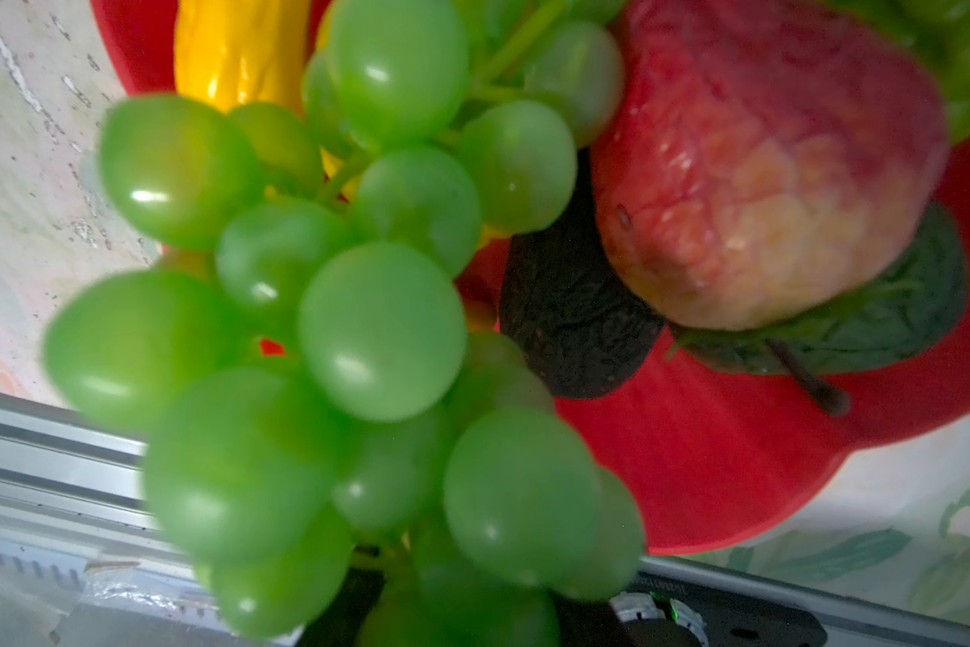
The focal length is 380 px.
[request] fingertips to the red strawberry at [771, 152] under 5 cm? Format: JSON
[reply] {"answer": false}
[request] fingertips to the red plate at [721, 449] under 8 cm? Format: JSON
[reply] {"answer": false}
